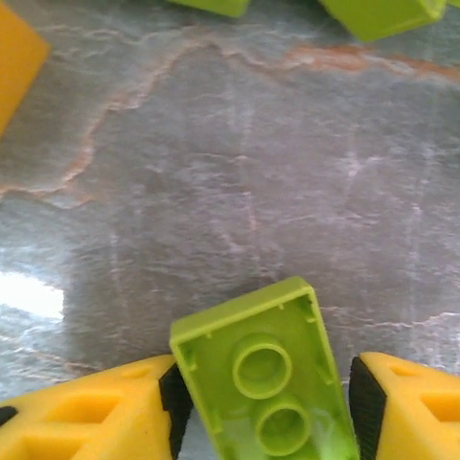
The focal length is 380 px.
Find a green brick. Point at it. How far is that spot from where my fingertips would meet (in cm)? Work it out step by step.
Where the fingertips would meet: at (268, 370), depth ≈ 9.4 cm
Green brick: at (254, 355), depth ≈ 8.6 cm
Ahead = object depth - fingertip depth = 8.6 - 9.4 = -0.8 cm
Right of the fingertips ≈ -0.3 cm
Down from the fingertips ≈ -0.6 cm
Straight-line distance = √(ahead² + right² + down²) = √((-0.8)² + (-0.3)² + (-0.6)²) = 1.0 cm
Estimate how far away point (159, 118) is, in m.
0.08
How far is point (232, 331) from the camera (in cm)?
8.3
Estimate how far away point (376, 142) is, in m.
0.09
